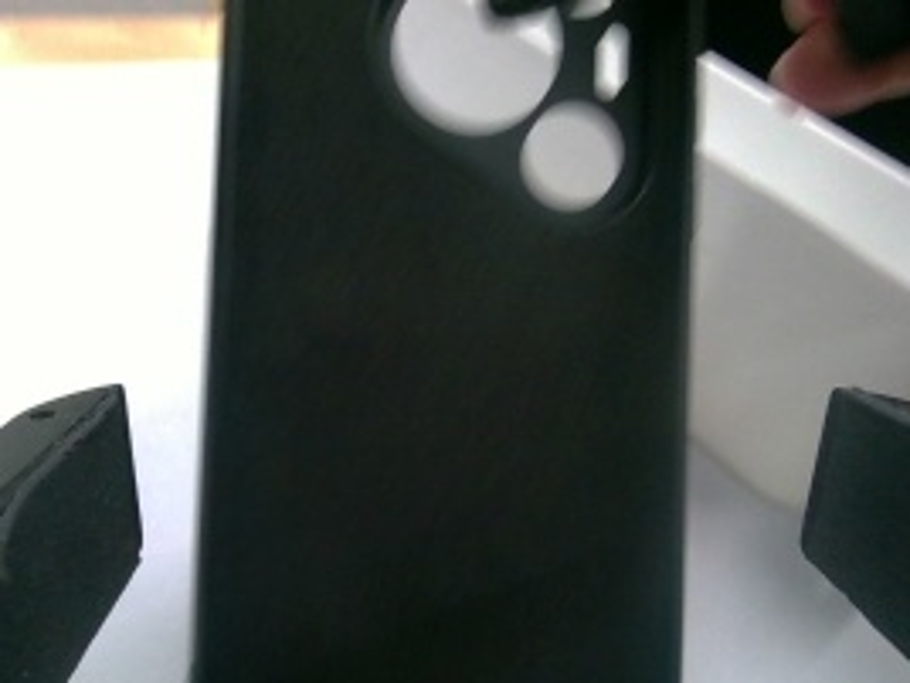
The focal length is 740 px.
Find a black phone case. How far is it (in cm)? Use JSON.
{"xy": [439, 586], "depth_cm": 11.4}
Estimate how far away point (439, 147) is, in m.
0.114
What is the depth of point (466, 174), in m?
0.114
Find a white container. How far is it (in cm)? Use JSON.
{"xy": [870, 287], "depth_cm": 21.7}
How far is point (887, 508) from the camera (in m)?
0.085
